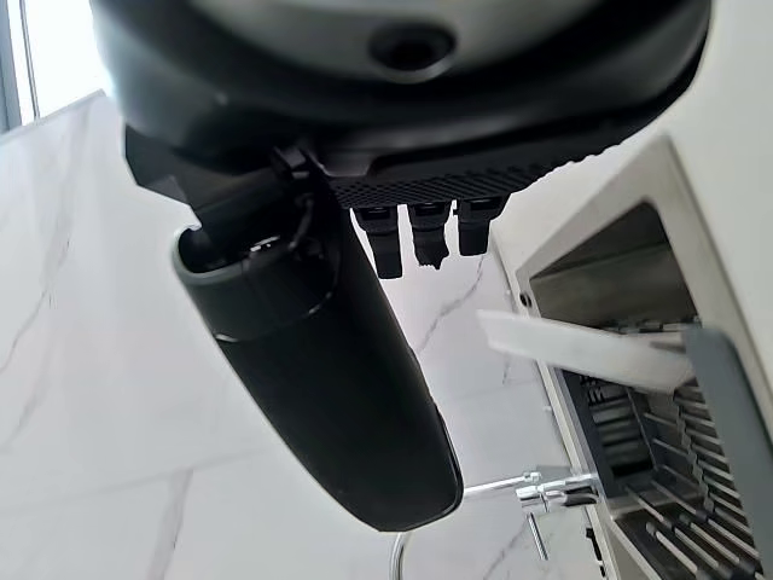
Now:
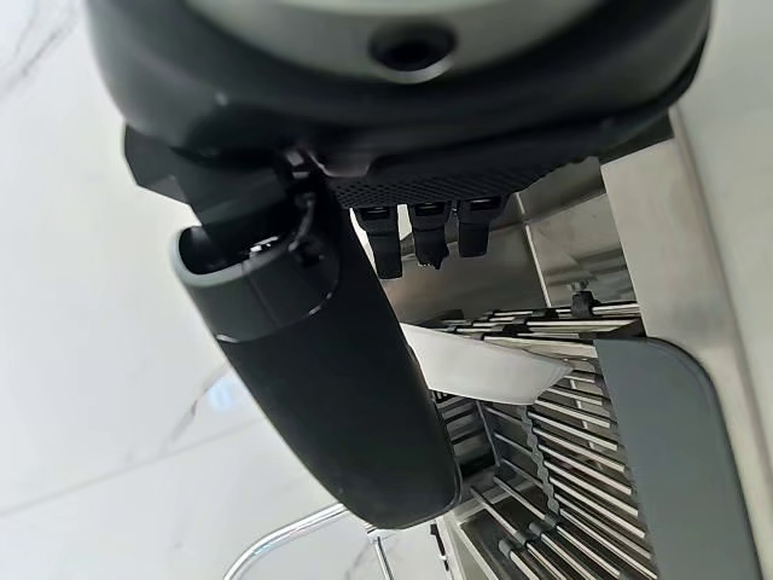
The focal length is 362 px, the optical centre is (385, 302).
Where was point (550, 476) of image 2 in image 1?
[704, 476]
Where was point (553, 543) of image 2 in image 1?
[702, 530]
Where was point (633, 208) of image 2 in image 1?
[684, 246]
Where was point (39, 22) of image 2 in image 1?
hidden
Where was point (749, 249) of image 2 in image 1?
[735, 270]
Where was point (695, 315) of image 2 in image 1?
[721, 308]
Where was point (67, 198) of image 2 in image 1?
hidden
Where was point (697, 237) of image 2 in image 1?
[713, 264]
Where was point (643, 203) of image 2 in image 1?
[688, 244]
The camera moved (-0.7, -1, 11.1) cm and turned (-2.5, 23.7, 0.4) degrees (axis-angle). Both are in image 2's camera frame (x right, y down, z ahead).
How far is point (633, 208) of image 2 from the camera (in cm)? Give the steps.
Same point in image 1: (684, 246)
Lens distortion: small
With the camera's turn undone = (684, 246) rotated by (2.5, -23.7, -0.4) degrees = (489, 241)
Parallax in x = 489 - 633 = -144 px
Pixels from centre = 489 - 385 = 104 px
Depth = (focal length * move right - pixels from centre * move ahead) / parallax = (362 * (-0.7) - 104 * 11.1) / (-144) = (-253.4 - 1154.4) / (-144) = -1407.8 / (-144) = 9.8 cm
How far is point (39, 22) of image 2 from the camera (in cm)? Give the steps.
Same point in image 1: hidden, so can't triangulate
Depth: about 47.6 cm
